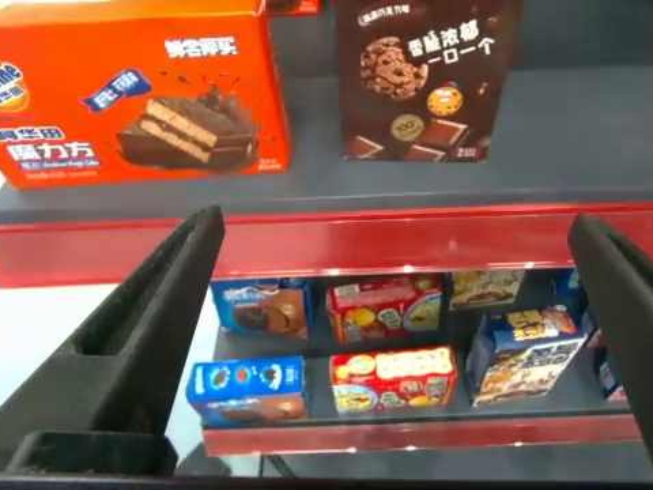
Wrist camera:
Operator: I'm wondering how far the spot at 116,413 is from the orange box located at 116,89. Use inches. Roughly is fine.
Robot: About 6 inches apart.
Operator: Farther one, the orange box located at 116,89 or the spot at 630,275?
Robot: My answer is the orange box located at 116,89.
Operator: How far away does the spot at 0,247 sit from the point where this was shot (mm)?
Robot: About 230 millimeters from the camera.
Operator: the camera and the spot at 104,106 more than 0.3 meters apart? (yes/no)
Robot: No.
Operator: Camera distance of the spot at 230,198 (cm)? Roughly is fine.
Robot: About 20 centimeters.
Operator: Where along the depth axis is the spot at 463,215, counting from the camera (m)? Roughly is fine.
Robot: I'd say 0.20 meters.
